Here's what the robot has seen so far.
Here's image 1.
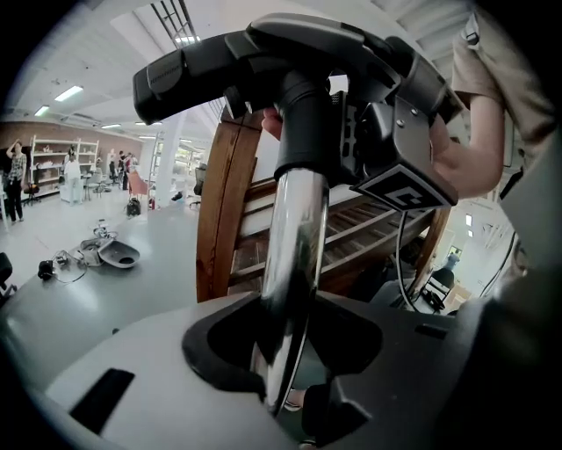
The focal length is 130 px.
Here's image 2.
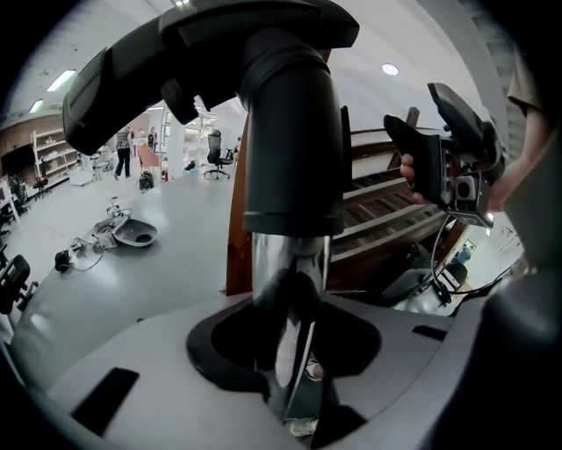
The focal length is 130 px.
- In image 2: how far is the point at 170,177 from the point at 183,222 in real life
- About 173.0 cm, straight-line.
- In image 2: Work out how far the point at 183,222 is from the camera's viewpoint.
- Around 142.9 cm.
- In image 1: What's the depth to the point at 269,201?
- About 193.0 cm.
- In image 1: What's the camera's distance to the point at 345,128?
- The point at 345,128 sits about 8.7 cm away.
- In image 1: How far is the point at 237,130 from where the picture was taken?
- Maybe 38.5 cm.
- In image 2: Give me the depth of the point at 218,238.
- That's 136.2 cm.
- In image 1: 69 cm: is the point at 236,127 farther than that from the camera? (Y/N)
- N.
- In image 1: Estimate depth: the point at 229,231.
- 49.4 cm.
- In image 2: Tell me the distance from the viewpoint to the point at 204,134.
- Roughly 300.6 cm from the viewpoint.
